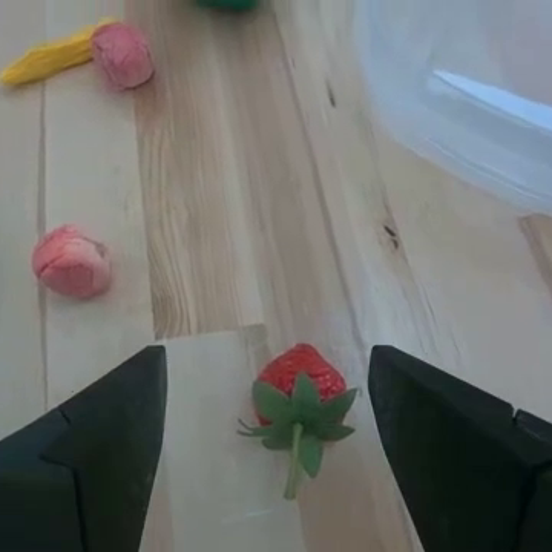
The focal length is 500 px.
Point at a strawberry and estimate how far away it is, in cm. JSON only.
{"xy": [304, 397], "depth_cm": 16.0}
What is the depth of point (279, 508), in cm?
17.6
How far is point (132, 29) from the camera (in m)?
0.231
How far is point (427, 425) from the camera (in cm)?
8.2
